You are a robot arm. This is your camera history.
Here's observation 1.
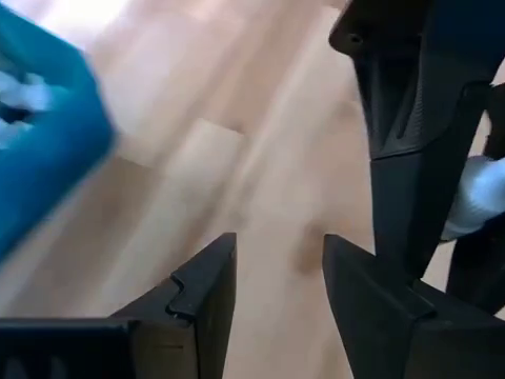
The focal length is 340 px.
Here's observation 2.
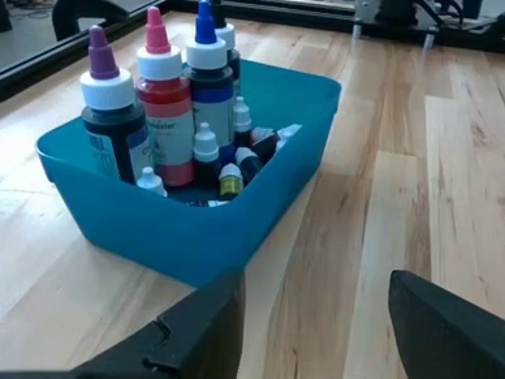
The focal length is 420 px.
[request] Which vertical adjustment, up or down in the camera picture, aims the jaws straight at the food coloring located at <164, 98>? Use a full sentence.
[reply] Aiming the end effector at the food coloring located at <164, 98> requires, in the camera image, a move up.
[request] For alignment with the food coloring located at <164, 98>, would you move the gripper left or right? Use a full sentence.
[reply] Horizontally, the food coloring located at <164, 98> is offset from the gripper to the left.
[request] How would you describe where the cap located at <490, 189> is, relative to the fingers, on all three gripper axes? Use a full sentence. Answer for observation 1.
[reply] Using the gripper's own axes, the move from the fingertips to the cap located at <490, 189> is 2.2 inches right, 0.9 inches up and 0.3 inches back.
